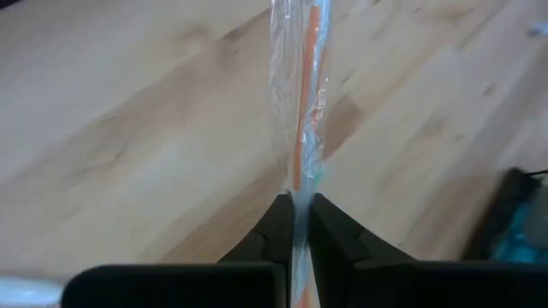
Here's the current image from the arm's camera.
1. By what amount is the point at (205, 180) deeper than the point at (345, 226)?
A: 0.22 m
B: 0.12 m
B
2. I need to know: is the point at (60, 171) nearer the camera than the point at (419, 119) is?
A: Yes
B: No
A
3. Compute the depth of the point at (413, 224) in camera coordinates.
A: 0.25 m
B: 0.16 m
A
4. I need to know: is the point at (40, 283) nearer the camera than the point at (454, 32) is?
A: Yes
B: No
A
